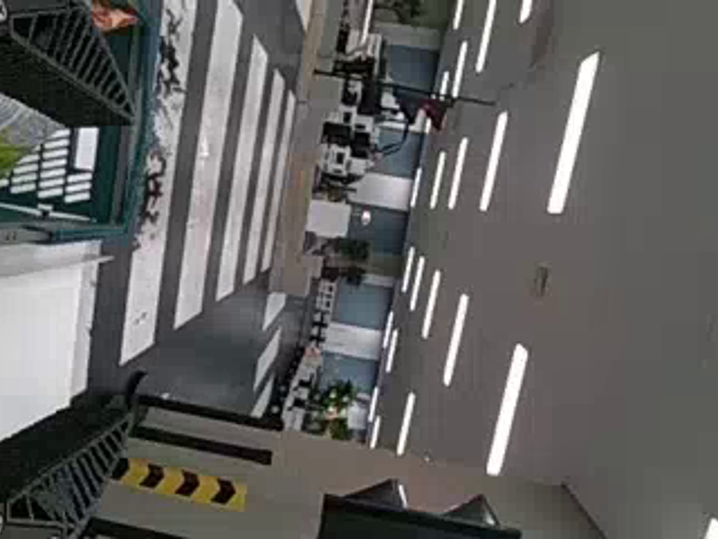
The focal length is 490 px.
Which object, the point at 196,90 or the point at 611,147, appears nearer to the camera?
the point at 196,90

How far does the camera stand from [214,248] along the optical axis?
3839mm

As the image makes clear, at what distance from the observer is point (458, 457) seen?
554.7cm

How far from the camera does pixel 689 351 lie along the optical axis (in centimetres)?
234.7

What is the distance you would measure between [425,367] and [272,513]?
6.20 m

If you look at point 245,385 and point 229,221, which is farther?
point 245,385

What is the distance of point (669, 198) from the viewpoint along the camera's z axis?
2.72m

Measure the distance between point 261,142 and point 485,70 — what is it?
4934 millimetres

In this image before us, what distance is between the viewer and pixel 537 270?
14.087 feet

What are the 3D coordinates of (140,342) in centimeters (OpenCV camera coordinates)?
(-126.8, 42.4, 271.4)

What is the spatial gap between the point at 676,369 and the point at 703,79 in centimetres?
149.5

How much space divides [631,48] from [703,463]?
2.70 meters

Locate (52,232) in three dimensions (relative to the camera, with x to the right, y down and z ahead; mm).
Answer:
(-221, -27, 331)

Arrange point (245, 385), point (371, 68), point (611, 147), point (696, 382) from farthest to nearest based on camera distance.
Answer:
point (371, 68) → point (245, 385) → point (611, 147) → point (696, 382)

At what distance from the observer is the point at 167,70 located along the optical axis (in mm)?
2435

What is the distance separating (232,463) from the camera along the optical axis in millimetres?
2693

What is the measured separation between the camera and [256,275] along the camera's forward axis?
5.80 meters

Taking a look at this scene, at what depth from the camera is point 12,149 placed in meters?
0.35

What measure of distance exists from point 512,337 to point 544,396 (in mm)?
964

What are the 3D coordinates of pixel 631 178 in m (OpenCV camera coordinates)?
(1.671, -0.562, 3.139)

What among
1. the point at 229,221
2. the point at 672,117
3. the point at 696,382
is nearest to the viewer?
the point at 696,382

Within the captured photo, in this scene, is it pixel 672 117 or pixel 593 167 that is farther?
pixel 593 167

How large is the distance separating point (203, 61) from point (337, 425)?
9959mm
